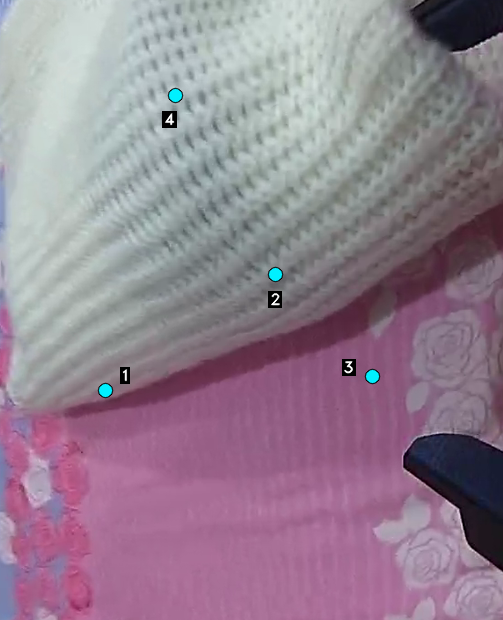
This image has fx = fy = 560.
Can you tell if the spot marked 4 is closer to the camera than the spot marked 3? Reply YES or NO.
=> YES
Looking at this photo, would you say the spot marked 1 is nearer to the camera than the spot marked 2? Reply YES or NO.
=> NO
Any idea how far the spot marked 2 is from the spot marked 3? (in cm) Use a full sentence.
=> The estimated distance from the spot marked 3 to the spot marked 2 is 5.9 cm.
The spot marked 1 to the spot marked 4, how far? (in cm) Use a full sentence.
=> The actual distance between the spot marked 1 and the spot marked 4 is close to 12.8 cm.
